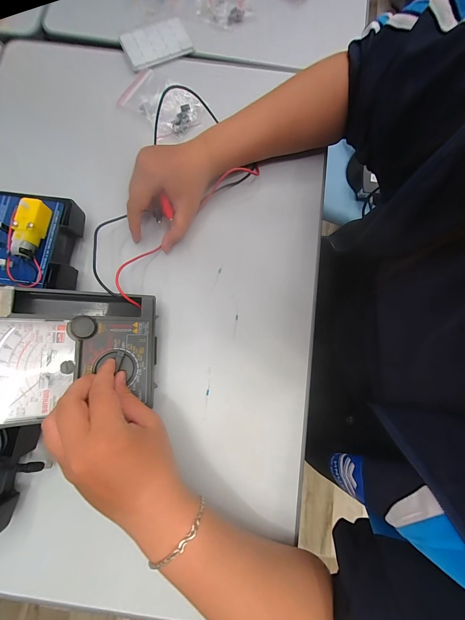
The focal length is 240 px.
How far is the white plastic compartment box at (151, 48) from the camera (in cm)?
35.9
